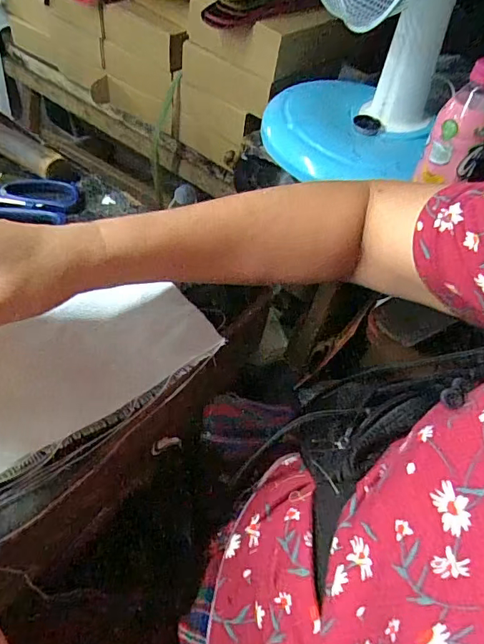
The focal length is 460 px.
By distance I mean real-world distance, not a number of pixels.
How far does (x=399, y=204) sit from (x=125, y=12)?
85.4 cm

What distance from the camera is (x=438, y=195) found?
0.30 meters

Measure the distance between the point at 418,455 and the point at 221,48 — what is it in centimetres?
74.2

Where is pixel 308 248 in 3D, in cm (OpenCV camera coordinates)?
(4.7, -5.3, 32.9)

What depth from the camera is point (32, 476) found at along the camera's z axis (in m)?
0.27

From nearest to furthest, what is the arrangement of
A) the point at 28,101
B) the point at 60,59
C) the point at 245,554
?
1. the point at 245,554
2. the point at 60,59
3. the point at 28,101

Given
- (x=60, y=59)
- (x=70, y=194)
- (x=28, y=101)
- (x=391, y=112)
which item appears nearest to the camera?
(x=70, y=194)

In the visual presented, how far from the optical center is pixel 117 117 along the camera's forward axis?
3.626 ft

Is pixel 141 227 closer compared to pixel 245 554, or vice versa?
pixel 141 227

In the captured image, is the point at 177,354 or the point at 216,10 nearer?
the point at 177,354

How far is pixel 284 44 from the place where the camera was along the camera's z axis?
2.321 ft

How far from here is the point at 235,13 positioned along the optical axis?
693mm

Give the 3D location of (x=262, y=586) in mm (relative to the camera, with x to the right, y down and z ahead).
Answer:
(13, 165, 301)

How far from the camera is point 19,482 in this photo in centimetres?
26.2

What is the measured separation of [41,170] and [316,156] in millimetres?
379

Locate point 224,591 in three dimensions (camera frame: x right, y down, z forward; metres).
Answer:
(-0.012, 0.175, 0.314)

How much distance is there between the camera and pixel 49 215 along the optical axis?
399 mm

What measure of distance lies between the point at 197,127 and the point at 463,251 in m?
0.80

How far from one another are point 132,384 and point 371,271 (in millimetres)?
191

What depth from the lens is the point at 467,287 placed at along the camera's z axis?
277 mm

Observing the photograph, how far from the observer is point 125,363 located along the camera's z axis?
0.32m

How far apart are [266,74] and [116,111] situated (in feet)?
1.56
